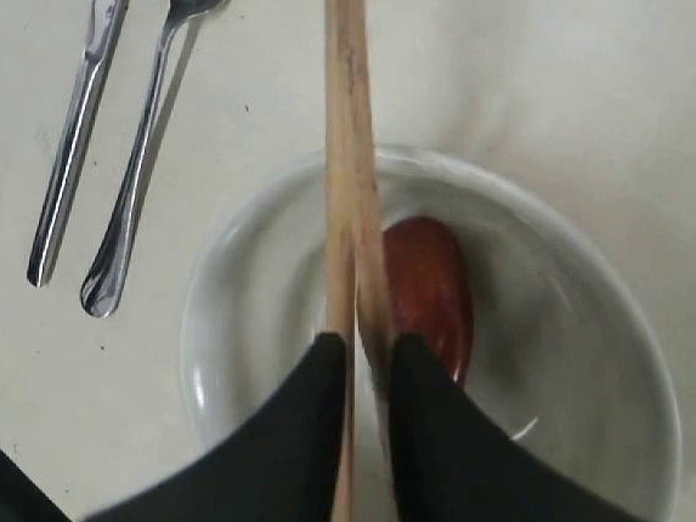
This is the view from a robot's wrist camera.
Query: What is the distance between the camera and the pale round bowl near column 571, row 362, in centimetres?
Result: 17.0 centimetres
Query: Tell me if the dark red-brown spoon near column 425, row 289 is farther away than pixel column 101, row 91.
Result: no
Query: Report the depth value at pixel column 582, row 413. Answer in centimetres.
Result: 16.6 centimetres
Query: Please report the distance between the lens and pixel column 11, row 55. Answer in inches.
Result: 10.5 inches
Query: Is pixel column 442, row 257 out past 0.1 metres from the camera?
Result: yes
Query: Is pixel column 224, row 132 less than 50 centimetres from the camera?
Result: yes
